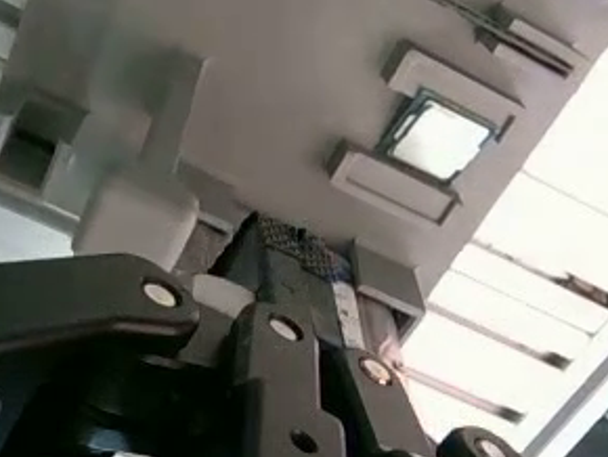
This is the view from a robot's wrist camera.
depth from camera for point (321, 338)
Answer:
About 137 mm
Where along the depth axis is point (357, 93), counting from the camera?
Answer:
About 357 mm
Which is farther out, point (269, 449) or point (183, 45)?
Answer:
Point (183, 45)
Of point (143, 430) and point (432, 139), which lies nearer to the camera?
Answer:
Point (143, 430)
